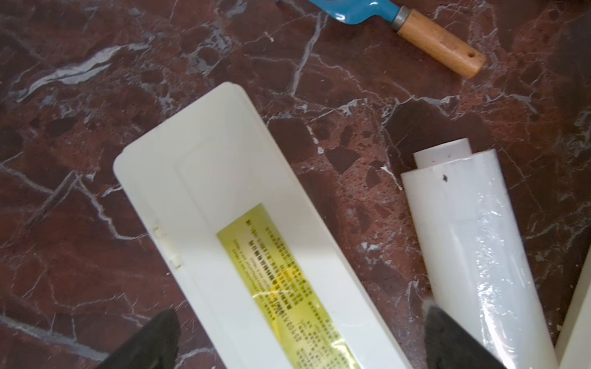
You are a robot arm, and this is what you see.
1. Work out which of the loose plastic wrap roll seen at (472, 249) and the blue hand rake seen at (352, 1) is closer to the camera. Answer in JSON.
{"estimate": "loose plastic wrap roll"}
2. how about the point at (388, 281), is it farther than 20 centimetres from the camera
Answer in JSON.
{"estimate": true}
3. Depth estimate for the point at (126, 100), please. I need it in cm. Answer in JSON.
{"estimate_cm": 24.2}
